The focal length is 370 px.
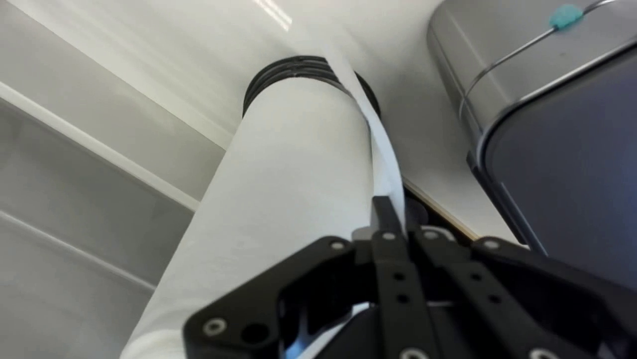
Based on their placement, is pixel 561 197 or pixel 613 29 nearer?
pixel 613 29

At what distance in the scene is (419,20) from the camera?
14.47 inches

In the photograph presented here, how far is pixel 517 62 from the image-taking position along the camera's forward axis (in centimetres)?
20.7

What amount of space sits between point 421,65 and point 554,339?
36.3cm

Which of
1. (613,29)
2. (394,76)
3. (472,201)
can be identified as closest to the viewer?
(613,29)

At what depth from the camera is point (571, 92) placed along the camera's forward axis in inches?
6.90

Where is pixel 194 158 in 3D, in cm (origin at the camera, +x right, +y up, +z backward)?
(-15.2, 2.7, -44.0)

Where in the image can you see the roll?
[298,164]

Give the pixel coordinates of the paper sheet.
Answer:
[382, 144]

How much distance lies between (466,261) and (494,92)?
0.135 meters

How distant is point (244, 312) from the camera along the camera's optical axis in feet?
0.294

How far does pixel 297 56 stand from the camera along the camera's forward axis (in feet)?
1.307

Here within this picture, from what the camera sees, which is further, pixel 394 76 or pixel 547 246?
pixel 394 76

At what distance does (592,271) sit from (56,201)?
428mm

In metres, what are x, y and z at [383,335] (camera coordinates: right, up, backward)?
(0.013, -0.032, -0.075)

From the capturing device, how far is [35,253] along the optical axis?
11.67 inches

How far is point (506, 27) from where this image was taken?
239 mm

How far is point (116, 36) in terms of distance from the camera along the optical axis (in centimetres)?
40.2

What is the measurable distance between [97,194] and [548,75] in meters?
0.373
